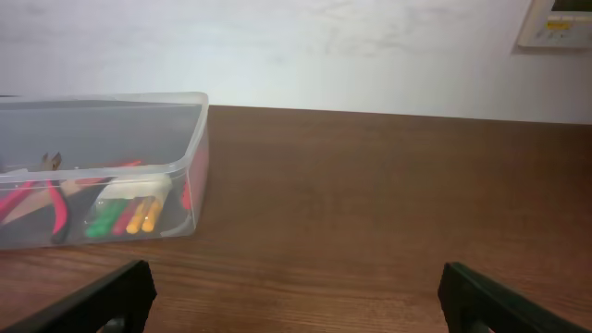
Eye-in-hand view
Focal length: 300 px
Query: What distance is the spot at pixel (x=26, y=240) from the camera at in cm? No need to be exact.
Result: 30cm or so.
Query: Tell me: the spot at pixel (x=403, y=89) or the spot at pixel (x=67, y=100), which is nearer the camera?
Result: That's the spot at pixel (x=67, y=100).
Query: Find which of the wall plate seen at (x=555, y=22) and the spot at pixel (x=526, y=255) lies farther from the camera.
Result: The wall plate seen at (x=555, y=22), I'd say.
